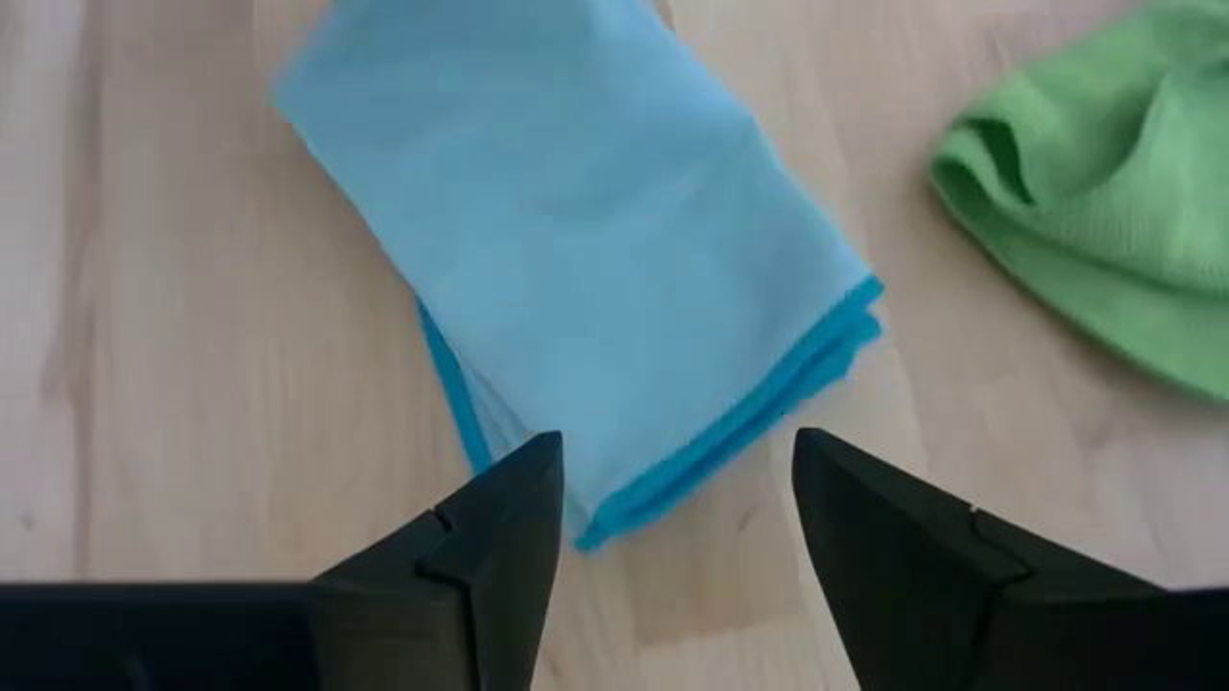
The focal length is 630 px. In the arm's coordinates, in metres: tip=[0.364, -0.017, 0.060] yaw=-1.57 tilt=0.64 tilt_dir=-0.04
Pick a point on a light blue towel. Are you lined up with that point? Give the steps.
Light blue towel: at (646, 288)
Where the gripper would land, going straight down: (649, 478)
Error right in the image: about -0.001 m
Error up in the image: about 0.052 m
Image right, in the arm's axes = (cos(yaw), sin(yaw)) = (cos(-1.57), sin(-1.57)) = (0.001, -1.000)
Image up, in the arm's axes = (-sin(yaw), cos(yaw)) = (1.000, 0.001)
Move = error right * image right + error up * image up = -0.001 * (0.001, -1.000) + 0.052 * (1.000, 0.001) = (0.052, 0.001) m
Target = tip + move = (0.364, -0.017) + (0.052, 0.001) = (0.416, -0.016) m
Length of the move = sqrt(0.052^2 + 0.001^2) = 0.052 m
Lined up (within 0.02 m)? 0.052 >= 0.02, so no
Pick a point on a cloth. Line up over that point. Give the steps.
Cloth: at (1082, 166)
Where the gripper would land, going straight down: (649, 478)
Error right in the image: about 0.131 m
Error up in the image: about 0.093 m
Image right, in the arm's axes = (cos(yaw), sin(yaw)) = (cos(-1.57), sin(-1.57)) = (0.001, -1.000)
Image up, in the arm's axes = (-sin(yaw), cos(yaw)) = (1.000, 0.001)
Move = error right * image right + error up * image up = 0.131 * (0.001, -1.000) + 0.093 * (1.000, 0.001) = (0.093, -0.131) m
Target = tip + move = (0.364, -0.017) + (0.093, -0.131) = (0.457, -0.148) m
Length of the move = sqrt(0.093^2 + (-0.131)^2) = 0.161 m
Lined up already (within 0.02 m)? 0.161 >= 0.02, so no
